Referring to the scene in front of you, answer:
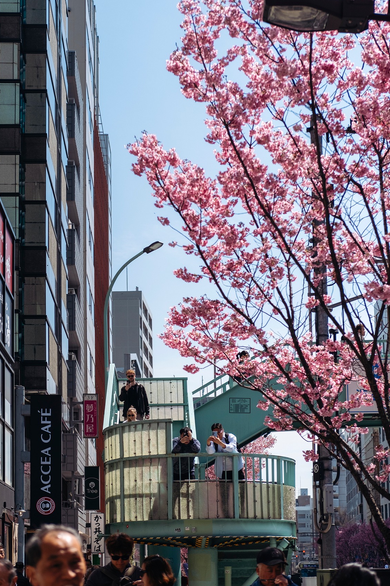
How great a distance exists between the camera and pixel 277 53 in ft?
28.2

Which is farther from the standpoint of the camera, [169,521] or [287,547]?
[287,547]

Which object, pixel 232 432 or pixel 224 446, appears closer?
pixel 224 446

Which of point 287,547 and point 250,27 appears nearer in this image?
point 250,27

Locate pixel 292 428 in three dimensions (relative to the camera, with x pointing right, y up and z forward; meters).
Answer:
(1.16, -1.62, 11.30)

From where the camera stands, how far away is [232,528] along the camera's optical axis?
17.0 metres

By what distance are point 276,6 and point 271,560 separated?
3557 mm

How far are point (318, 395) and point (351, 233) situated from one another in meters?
1.75

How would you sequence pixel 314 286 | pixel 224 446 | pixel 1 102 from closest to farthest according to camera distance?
1. pixel 314 286
2. pixel 224 446
3. pixel 1 102

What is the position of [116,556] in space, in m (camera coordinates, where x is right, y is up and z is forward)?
(-0.60, -1.99, 7.13)

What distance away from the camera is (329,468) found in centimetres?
1811

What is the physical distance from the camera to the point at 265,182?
9070 mm

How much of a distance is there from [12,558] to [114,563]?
18380 millimetres

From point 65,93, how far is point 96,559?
26623mm

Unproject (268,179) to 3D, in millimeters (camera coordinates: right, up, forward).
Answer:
(708, 1084, 9031)

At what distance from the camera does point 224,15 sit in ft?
28.7

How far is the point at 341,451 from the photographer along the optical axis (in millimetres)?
8416

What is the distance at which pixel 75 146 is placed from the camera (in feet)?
162

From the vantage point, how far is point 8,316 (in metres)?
22.5

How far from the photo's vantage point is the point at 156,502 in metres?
17.1

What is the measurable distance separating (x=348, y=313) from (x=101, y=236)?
6277 centimetres

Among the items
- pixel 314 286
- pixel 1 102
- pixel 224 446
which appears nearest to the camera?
pixel 314 286

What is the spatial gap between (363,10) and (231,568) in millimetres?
16716
